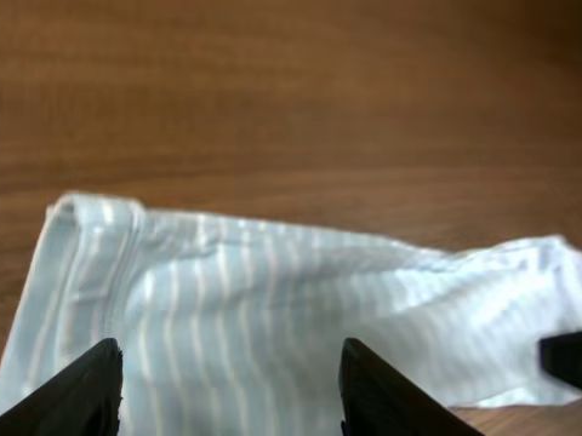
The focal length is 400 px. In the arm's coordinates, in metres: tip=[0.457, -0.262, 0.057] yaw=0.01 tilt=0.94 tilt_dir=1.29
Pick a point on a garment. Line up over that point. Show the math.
Garment: at (229, 298)
Going straight down, the gripper lands at: (170, 373)
Gap right in the picture ≈ 0.023 m
Gap up in the picture ≈ 0.031 m
Picture right, in the arm's axes = (cos(yaw), sin(yaw)) = (cos(0.01), sin(0.01)) = (1.000, 0.010)
Picture up, in the arm's axes = (-sin(yaw), cos(yaw)) = (-0.010, 1.000)
Move = gap right * picture right + gap up * picture up = 0.023 * (1.000, 0.010) + 0.031 * (-0.010, 1.000) = (0.023, 0.031) m
Goal = tip + move = (0.457, -0.262) + (0.023, 0.031) = (0.480, -0.231) m
Length of the move = sqrt(0.023^2 + 0.031^2) = 0.039 m
Lined up before the move (within 0.02 m)? 0.039 >= 0.02, so no
